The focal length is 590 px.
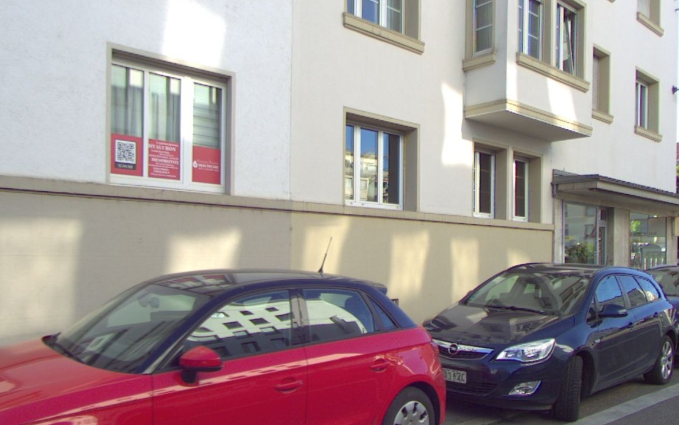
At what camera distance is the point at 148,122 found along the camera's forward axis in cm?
795

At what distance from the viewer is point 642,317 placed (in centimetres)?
683

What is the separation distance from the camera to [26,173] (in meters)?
6.39

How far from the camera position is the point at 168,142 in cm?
782

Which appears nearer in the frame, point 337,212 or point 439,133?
point 337,212

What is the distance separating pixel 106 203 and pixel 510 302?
4.83 meters

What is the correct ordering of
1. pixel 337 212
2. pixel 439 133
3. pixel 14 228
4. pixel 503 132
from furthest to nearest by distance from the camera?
pixel 503 132 → pixel 439 133 → pixel 337 212 → pixel 14 228

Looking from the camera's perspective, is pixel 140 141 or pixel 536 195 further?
pixel 536 195

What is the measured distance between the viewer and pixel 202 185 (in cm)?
810

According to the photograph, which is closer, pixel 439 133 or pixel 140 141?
pixel 140 141

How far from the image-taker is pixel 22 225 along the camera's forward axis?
6.28 metres

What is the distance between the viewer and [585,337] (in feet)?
19.1

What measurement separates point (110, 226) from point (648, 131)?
16.7 m

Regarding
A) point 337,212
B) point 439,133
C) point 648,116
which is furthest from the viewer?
point 648,116

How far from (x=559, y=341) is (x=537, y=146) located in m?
9.04

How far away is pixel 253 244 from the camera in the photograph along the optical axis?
833 centimetres

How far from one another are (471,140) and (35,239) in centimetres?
855

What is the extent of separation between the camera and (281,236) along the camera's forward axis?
869 cm

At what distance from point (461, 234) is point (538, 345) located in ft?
20.4

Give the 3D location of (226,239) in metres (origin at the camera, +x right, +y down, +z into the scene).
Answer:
(-1.57, 0.37, 8.05)

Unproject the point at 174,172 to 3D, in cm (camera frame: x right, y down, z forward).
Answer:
(-223, -52, 786)

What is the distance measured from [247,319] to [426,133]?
750cm

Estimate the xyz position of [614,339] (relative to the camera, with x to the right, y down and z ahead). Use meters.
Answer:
(2.95, 1.32, 6.35)
